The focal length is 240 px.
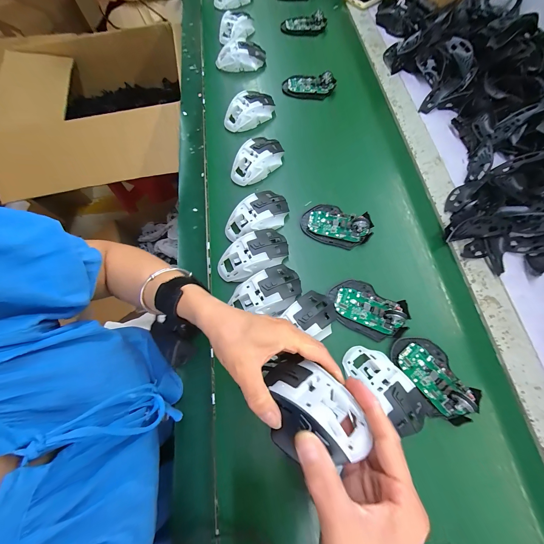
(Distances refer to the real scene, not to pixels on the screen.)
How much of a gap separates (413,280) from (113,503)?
0.438 meters

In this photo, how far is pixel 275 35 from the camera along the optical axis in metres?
0.638

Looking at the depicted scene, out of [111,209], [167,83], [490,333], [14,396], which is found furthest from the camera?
[111,209]

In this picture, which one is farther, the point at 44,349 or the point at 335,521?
the point at 44,349

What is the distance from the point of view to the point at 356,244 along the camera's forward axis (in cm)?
39.9

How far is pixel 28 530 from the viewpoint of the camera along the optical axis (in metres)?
0.142

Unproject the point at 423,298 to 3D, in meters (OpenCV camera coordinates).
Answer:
(0.238, 0.041, 0.376)

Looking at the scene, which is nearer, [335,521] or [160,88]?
[335,521]

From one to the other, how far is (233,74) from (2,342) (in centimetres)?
66.7

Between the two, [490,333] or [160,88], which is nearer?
[490,333]

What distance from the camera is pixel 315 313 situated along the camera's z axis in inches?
12.97

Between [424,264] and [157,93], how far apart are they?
106.7 cm

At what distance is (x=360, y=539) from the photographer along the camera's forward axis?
13.7cm

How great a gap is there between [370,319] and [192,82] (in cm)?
64.9

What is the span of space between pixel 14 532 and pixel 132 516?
79 mm

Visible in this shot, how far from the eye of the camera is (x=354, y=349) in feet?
1.104

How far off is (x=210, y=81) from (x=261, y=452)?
2.485ft

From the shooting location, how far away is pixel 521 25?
461mm

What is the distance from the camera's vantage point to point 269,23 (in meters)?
0.651

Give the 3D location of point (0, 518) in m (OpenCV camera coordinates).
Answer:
(-0.153, 0.138, 0.134)

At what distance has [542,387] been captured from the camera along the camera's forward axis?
323 millimetres

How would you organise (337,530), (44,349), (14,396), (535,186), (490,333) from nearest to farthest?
(337,530), (14,396), (44,349), (490,333), (535,186)

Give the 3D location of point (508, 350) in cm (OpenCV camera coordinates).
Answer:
(33.7, 11.2, 34.0)
